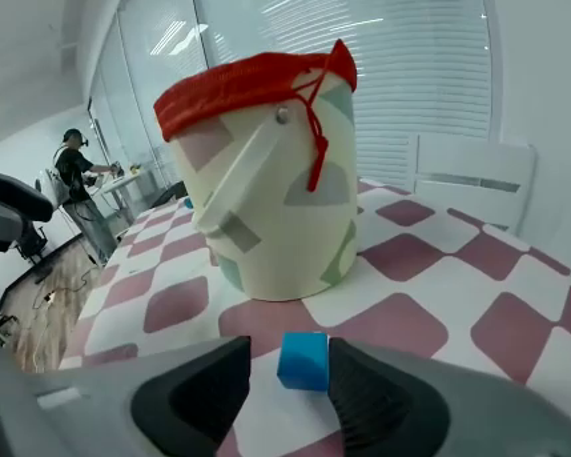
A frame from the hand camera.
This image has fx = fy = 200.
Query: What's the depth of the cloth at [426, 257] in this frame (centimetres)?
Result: I'd estimate 19.9 centimetres.
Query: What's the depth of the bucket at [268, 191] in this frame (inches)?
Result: I'd estimate 5.3 inches.
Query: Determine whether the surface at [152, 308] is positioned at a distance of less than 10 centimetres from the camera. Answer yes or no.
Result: No.
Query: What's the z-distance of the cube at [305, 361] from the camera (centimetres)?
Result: Its depth is about 10.9 centimetres.
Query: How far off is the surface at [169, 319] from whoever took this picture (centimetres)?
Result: About 19.2 centimetres from the camera.
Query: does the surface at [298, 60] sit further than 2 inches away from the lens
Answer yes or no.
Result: Yes.
